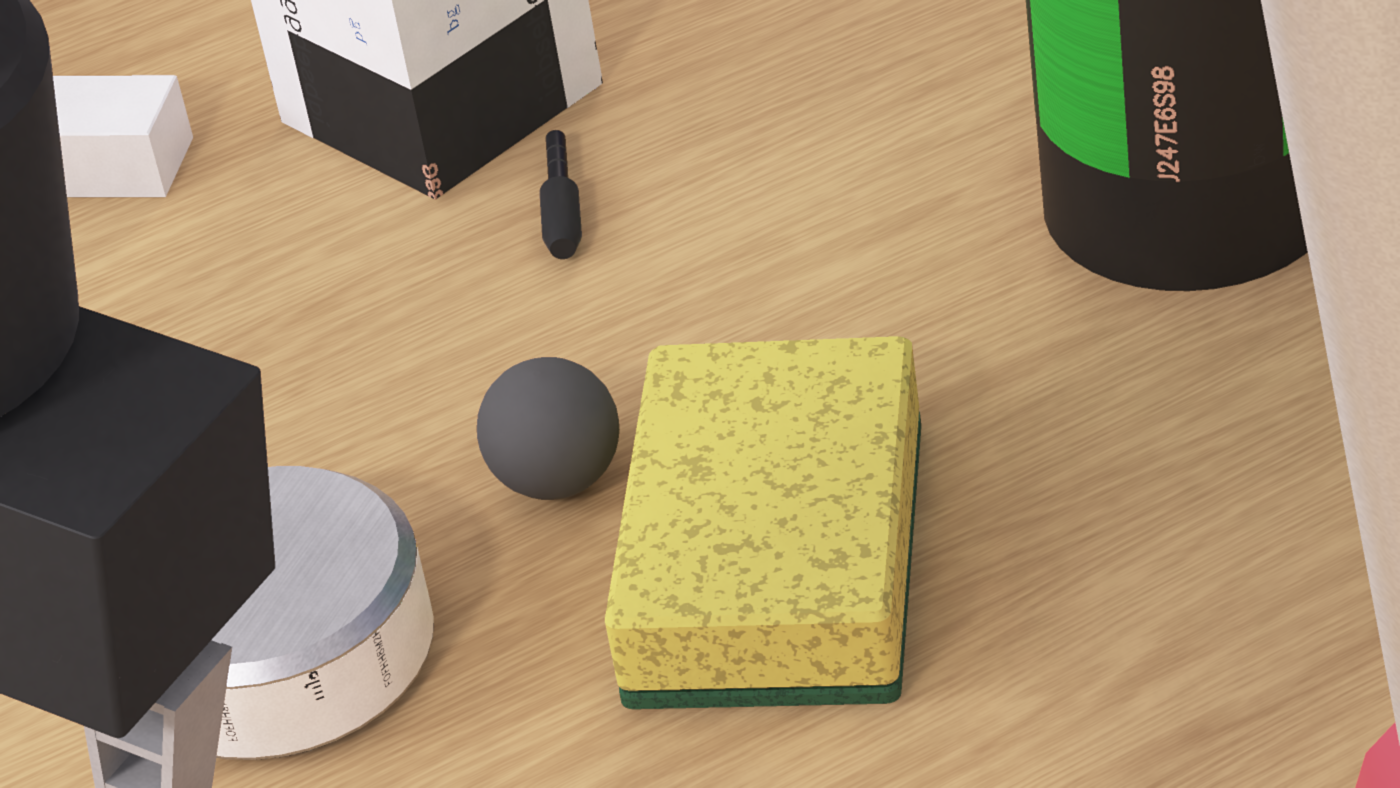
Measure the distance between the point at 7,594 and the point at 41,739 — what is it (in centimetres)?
43.5

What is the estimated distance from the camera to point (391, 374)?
3.475ft

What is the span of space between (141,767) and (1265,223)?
1.728 ft

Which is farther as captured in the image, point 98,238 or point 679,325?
point 98,238

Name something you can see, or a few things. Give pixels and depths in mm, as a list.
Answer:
- block [121, 134]: 1129 mm
- ball [548, 428]: 980 mm

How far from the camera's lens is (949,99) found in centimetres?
113.0

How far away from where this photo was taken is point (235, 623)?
93.2cm

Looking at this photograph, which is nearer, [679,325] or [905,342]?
[905,342]

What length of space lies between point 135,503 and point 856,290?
1.821 feet

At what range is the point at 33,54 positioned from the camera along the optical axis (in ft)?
1.70

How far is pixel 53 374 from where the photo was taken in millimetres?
546

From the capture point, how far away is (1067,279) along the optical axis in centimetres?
105.3

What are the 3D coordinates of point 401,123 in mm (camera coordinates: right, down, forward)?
(-92, -84, 1111)

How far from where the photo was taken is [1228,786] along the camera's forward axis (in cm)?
89.1

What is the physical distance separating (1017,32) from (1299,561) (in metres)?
0.27

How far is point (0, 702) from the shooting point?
972 mm

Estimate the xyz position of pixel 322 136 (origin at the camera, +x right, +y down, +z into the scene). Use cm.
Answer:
(-12.1, -8.3, 115.2)

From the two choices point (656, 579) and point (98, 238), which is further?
point (98, 238)
